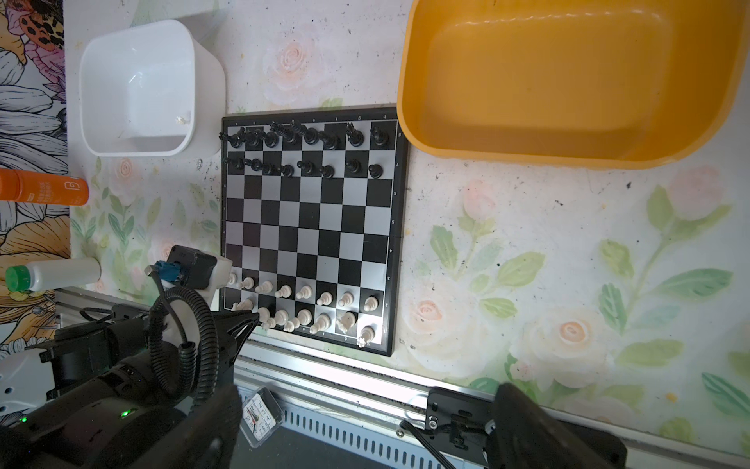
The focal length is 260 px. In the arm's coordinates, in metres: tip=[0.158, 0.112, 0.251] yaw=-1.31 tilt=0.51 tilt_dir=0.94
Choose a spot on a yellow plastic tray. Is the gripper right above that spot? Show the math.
Yellow plastic tray: pixel (595, 83)
Where the gripper would land: (431, 276)
Gap right in the image ≈ 0.155 m
Gap up in the image ≈ 0.188 m
Image right, in the arm's axes = (cos(yaw), sin(yaw)) = (cos(-1.31), sin(-1.31)) = (0.258, -0.966)
Image up, in the arm's axes = (-sin(yaw), cos(yaw)) = (0.966, 0.258)
Move = gap right · image right + gap up · image up = 0.155 · (0.258, -0.966) + 0.188 · (0.966, 0.258) = (0.222, -0.101) m
New position = tip + move = (0.158, 0.112) + (0.222, -0.101) = (0.380, 0.011) m
Length of the move = √(0.222² + (-0.101)²) = 0.244 m
Lined up (within 0.02 m)? 0.244 ≥ 0.02, so no
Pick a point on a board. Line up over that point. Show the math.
Board: pixel (311, 230)
Where the gripper would land: (431, 276)
Gap right in the image ≈ -0.157 m
Gap up in the image ≈ 0.054 m
Image right, in the arm's axes = (cos(yaw), sin(yaw)) = (cos(-1.31), sin(-1.31)) = (0.258, -0.966)
Image up, in the arm's axes = (-sin(yaw), cos(yaw)) = (0.966, 0.258)
Move = gap right · image right + gap up · image up = -0.157 · (0.258, -0.966) + 0.054 · (0.966, 0.258) = (0.012, 0.166) m
New position = tip + move = (0.158, 0.112) + (0.012, 0.166) = (0.170, 0.278) m
Length of the move = √(0.012² + 0.166²) = 0.166 m
Lined up before moving (within 0.02 m)? 0.166 ≥ 0.02, so no
